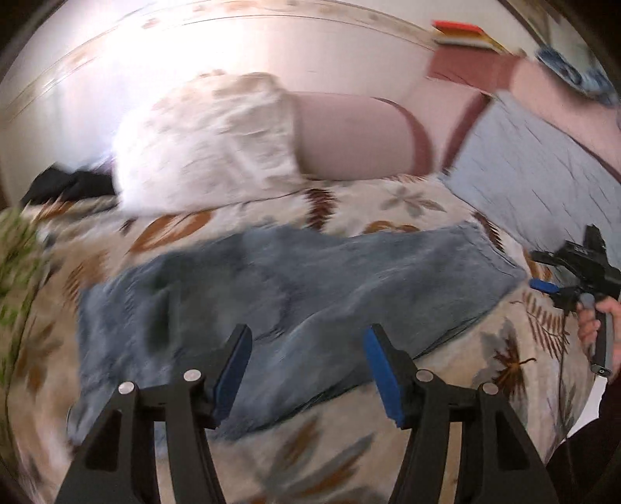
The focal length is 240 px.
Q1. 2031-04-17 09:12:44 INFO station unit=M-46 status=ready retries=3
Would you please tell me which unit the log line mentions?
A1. The log line mentions unit M-46.

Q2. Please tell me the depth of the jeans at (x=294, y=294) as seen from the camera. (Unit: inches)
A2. Around 9.4 in.

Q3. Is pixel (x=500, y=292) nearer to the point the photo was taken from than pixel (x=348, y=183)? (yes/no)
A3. Yes.

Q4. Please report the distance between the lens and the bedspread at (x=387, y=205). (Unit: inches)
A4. About 17.6 in.

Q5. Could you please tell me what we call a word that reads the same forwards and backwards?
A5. A palindrome

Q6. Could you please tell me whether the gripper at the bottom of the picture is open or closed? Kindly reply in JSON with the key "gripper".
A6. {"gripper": "open"}

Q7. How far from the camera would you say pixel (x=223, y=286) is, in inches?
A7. About 9.0 in from the camera.

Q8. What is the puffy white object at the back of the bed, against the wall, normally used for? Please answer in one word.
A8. Sleeping

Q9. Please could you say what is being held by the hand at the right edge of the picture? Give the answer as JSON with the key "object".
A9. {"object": "black and grey handheld gripper device with blue tips"}

